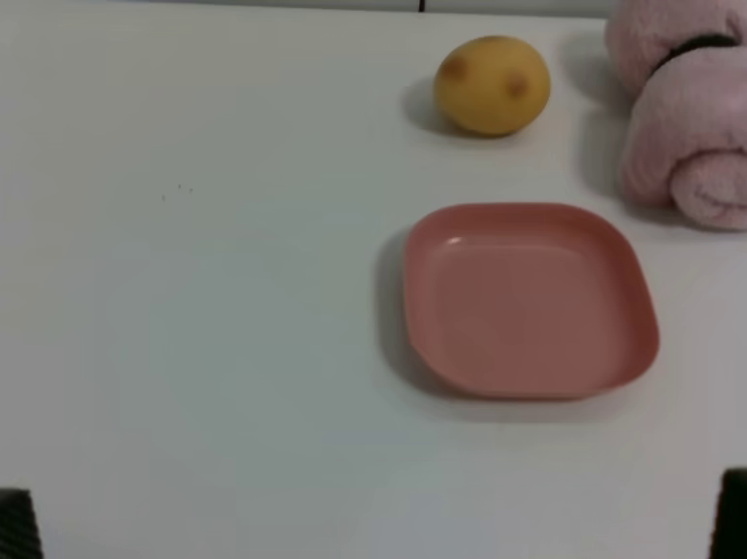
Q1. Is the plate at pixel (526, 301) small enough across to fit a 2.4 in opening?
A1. No.

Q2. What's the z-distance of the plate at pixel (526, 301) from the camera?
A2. 18.3 in.

